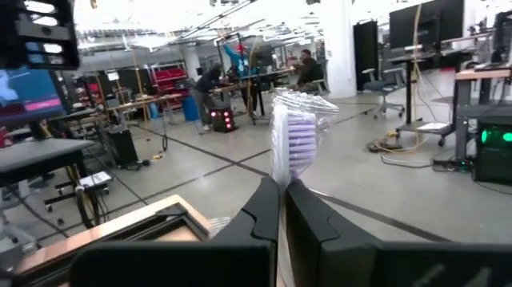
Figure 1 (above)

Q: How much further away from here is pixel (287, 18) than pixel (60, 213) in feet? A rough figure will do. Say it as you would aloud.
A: Eleven feet.
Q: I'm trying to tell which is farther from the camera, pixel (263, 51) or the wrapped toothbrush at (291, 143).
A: Pixel (263, 51).
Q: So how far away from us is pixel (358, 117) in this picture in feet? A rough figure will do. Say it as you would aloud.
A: Fifteen feet.
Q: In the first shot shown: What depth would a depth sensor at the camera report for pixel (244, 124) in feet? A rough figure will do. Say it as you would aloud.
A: Eighteen feet.
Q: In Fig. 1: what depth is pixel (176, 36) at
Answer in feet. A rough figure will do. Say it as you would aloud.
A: Eighteen feet.
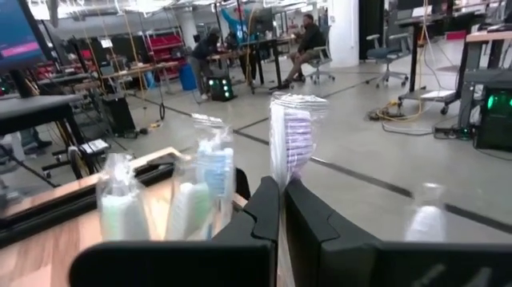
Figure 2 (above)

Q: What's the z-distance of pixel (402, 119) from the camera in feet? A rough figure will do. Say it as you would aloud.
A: Ten feet.
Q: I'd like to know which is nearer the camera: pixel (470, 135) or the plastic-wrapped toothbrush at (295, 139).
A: The plastic-wrapped toothbrush at (295, 139).
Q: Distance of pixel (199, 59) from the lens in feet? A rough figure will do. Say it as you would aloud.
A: Seventeen feet.
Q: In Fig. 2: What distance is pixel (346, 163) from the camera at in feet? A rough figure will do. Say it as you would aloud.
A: Seven feet.
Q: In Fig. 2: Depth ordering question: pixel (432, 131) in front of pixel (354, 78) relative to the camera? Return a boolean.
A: True
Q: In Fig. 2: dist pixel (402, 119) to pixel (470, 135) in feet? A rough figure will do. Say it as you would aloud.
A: Two feet.
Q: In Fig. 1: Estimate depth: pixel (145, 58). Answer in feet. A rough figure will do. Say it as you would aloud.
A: Eighteen feet.
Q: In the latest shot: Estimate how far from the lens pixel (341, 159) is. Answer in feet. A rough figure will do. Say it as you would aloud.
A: Eight feet.
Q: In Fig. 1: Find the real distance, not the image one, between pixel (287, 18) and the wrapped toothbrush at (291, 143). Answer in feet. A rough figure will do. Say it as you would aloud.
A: Twenty-one feet.
